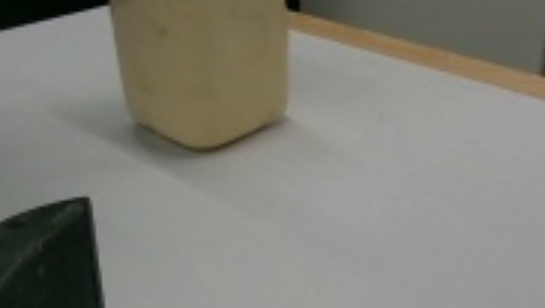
<question>The cream square cup @ (198, 37) is how far from the spot at pixel (307, 4)? Report lengths in inches.</question>
<answer>63.9 inches</answer>
<question>Straight-line distance, the spot at pixel (370, 240) to the spot at pixel (528, 91)? Report lengths in inches.</question>
<answer>The distance is about 10.3 inches.</answer>
<question>What's the distance to the cream square cup @ (198, 37) from the camera position? Report lengths in inches.</question>
<answer>Its depth is about 13.6 inches.</answer>
<question>Which sits in front relative to the camera, the spot at pixel (528, 91) or the spot at pixel (390, 303)?</question>
<answer>The spot at pixel (390, 303) is the nearer one.</answer>
<question>Say whether the spot at pixel (489, 70) sits closer to the lens than the spot at pixel (307, 4) does.</question>
<answer>Yes</answer>
<question>What's the camera depth reading for the spot at pixel (127, 219)? Report lengths in inches.</question>
<answer>12.9 inches or so.</answer>
<question>If I'm looking through this camera, how far away is the spot at pixel (370, 240)? Report lengths in inches.</question>
<answer>11.9 inches or so.</answer>
<question>Say the depth of the spot at pixel (459, 201). Report lengths in inches.</question>
<answer>It's about 13.0 inches away.</answer>
